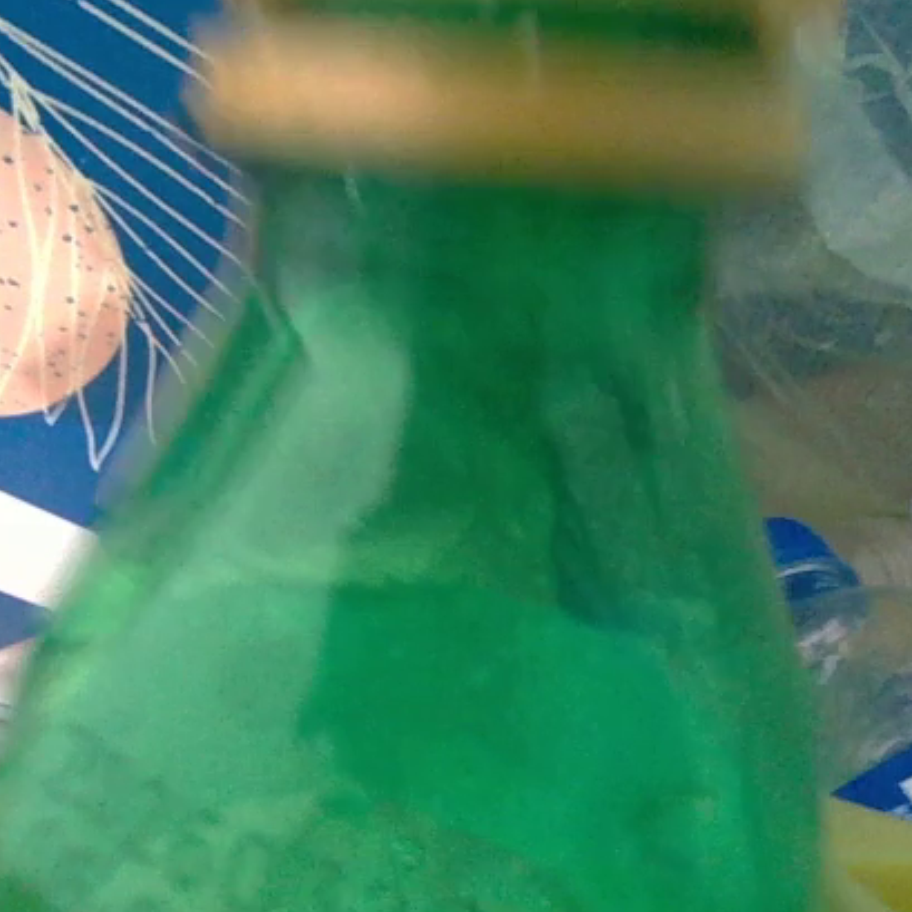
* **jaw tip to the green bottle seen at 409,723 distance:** 0.04 meters.
